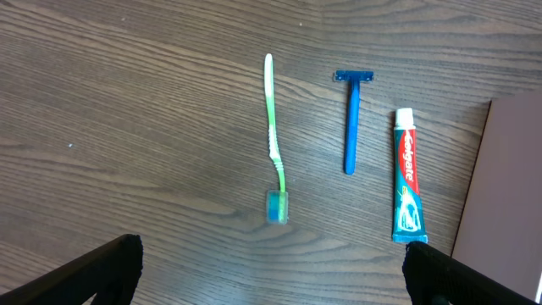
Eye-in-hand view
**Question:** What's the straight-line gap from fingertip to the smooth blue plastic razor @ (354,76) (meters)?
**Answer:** About 0.252 meters straight-line.

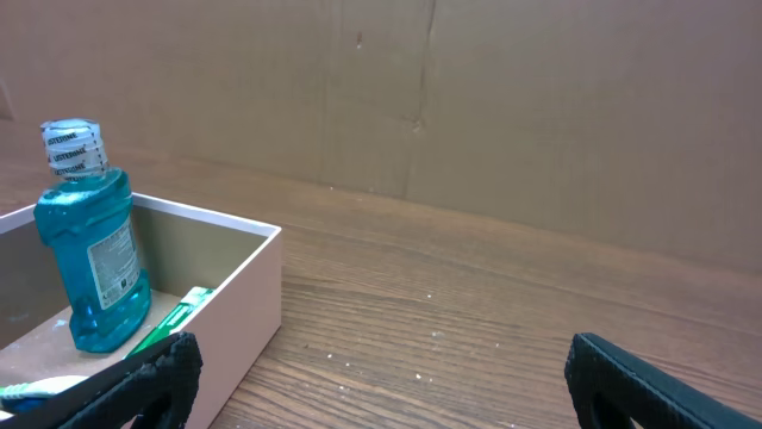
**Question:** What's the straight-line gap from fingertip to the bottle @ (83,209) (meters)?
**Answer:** About 0.255 meters straight-line.

